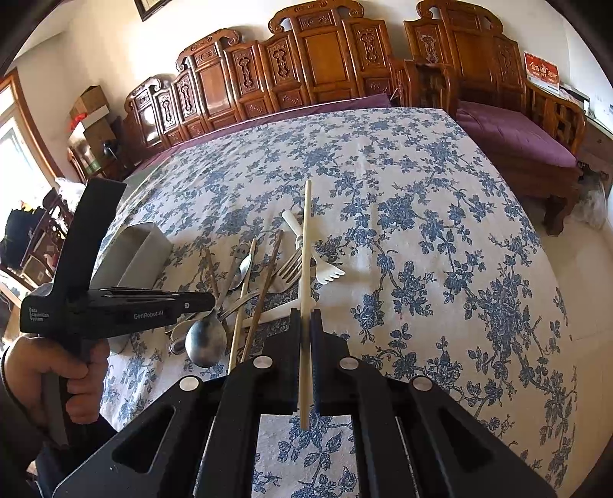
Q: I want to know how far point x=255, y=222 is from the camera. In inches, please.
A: 12.9 inches.
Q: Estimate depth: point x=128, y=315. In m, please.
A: 0.109 metres.
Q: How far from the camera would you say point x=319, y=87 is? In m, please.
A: 1.020 metres.
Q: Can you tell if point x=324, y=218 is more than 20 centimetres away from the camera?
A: Yep.
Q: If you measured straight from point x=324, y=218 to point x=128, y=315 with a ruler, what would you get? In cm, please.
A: 24.3 centimetres.
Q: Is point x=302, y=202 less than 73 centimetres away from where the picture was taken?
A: Yep.
